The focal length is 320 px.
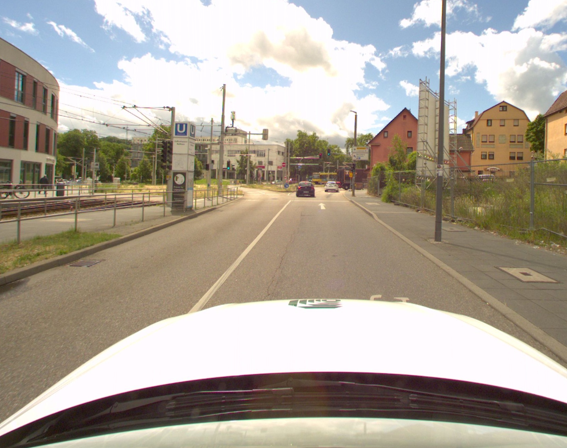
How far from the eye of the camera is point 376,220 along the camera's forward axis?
39.4ft

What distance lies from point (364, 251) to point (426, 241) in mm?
1970

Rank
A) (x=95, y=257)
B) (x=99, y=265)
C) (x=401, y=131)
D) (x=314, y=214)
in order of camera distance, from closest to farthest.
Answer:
(x=99, y=265), (x=95, y=257), (x=314, y=214), (x=401, y=131)

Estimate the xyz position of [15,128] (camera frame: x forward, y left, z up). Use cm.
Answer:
(2910, 2311, 830)

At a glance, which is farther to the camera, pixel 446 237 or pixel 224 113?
pixel 224 113

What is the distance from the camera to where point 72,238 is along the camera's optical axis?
787 cm

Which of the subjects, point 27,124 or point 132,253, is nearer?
point 132,253

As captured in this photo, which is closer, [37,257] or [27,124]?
[37,257]

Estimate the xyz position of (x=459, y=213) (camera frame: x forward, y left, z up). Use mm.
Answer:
(11197, -6458, 362)

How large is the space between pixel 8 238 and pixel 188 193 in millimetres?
7981

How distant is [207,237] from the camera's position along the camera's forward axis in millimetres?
8719

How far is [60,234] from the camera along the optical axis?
7978mm

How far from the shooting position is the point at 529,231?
760cm

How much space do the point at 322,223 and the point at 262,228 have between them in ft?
7.07

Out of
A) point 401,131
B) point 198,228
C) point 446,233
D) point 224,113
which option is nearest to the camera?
point 446,233

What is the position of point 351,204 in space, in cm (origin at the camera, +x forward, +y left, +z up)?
(2008, -438, 125)

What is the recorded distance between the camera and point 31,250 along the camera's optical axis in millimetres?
6714

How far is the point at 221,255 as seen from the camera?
681 centimetres

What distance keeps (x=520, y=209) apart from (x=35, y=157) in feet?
131

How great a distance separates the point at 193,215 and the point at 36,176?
30111mm

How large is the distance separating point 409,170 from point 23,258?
28.6m

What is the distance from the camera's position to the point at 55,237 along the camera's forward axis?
7.81m

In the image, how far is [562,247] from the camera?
6.47 meters
